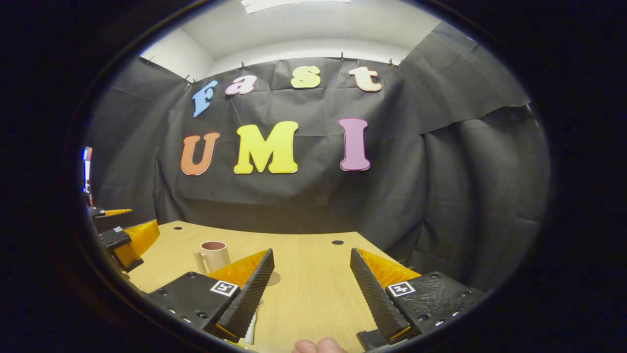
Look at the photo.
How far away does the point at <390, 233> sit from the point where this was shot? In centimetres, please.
69.4 cm

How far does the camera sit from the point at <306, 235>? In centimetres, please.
70.0 cm

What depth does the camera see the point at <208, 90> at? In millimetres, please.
824 mm

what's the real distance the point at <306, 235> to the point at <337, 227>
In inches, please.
5.9 in

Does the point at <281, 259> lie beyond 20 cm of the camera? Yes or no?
Yes

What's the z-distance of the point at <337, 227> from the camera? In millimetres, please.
720 mm

